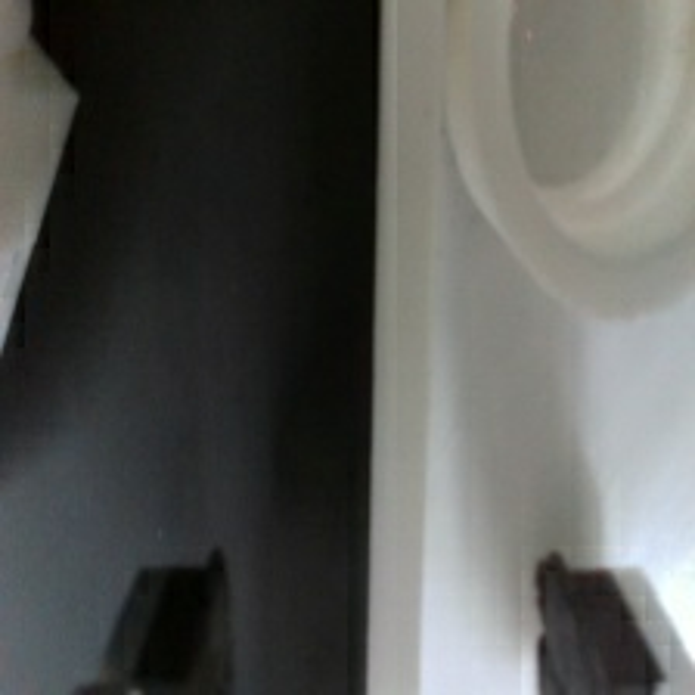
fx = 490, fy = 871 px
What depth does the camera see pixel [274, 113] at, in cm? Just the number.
8.4
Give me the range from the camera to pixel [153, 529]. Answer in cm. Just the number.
9.7
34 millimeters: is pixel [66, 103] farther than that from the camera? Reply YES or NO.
YES.
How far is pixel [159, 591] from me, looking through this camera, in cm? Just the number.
7.6
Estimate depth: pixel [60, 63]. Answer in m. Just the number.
0.085
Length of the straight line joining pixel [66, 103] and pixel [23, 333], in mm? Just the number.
27
